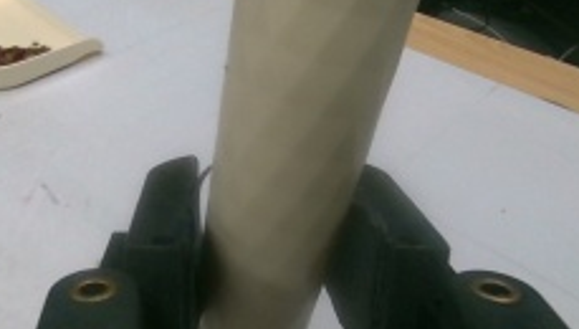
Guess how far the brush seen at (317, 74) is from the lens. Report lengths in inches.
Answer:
2.8 in
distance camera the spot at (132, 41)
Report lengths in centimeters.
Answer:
44.8 cm
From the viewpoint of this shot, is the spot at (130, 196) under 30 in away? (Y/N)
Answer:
Y
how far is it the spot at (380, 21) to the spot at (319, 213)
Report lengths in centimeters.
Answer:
2.9 cm
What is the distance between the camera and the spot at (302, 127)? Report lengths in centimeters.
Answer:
7.4 cm
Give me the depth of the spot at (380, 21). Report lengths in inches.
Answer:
2.7 in
